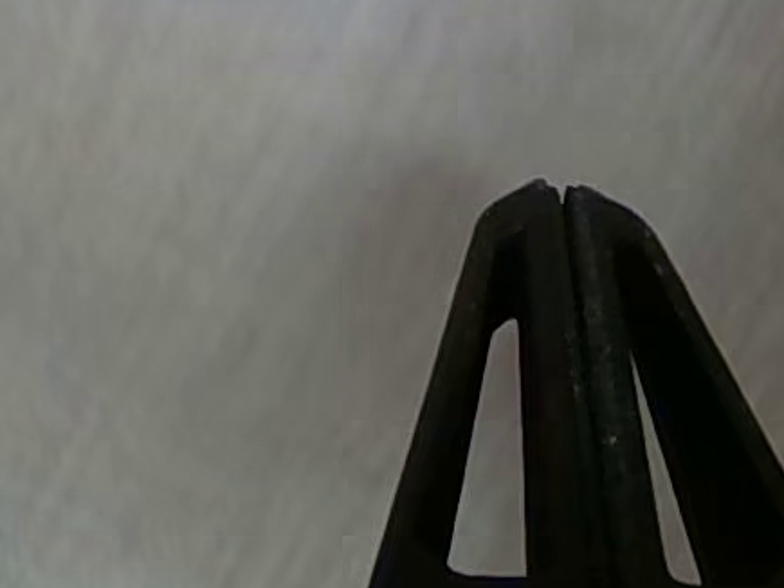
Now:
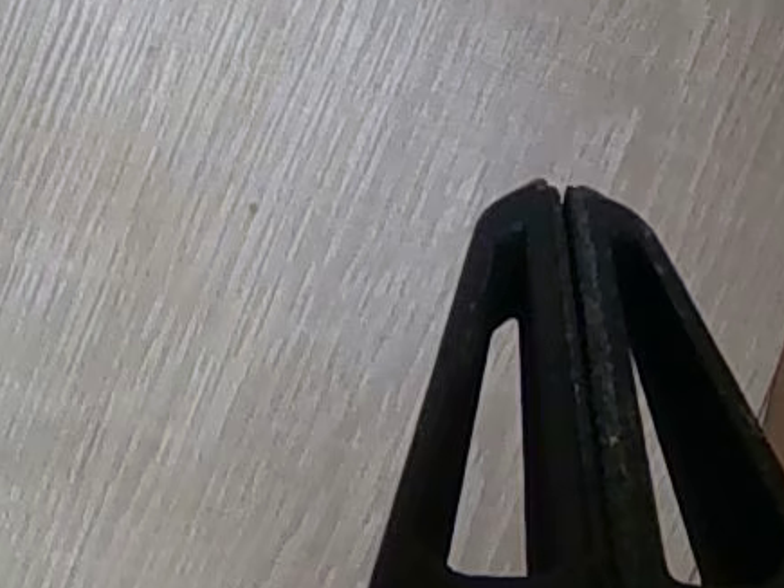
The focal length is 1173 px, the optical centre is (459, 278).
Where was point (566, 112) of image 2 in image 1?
out of view
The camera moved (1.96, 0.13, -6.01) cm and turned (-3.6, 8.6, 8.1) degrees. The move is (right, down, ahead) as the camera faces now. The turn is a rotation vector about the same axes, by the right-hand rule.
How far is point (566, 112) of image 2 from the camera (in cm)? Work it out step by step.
Match in image 1: out of view, so can't triangulate
Depth by eye ≈ 22.9 cm
